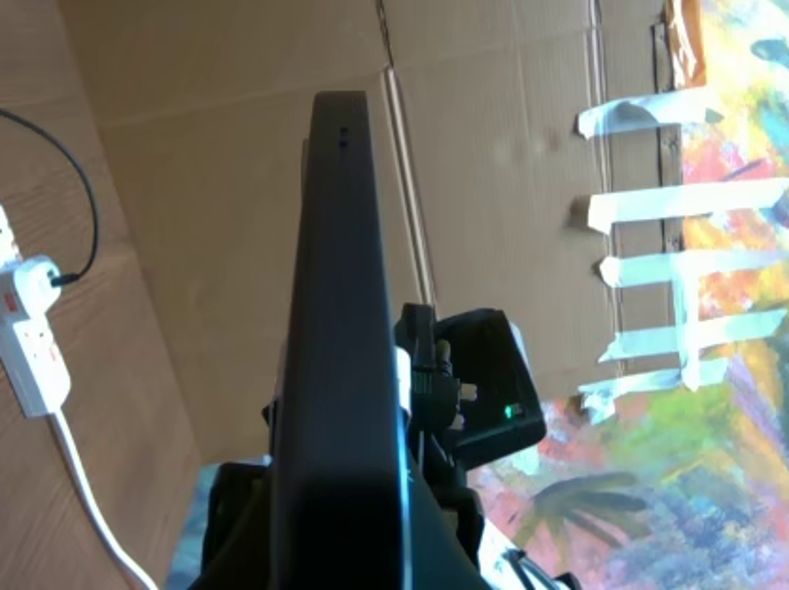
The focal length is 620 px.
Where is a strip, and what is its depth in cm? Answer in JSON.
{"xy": [699, 199], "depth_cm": 96.3}
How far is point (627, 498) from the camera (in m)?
1.140
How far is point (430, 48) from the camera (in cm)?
88.2
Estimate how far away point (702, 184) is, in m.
0.956
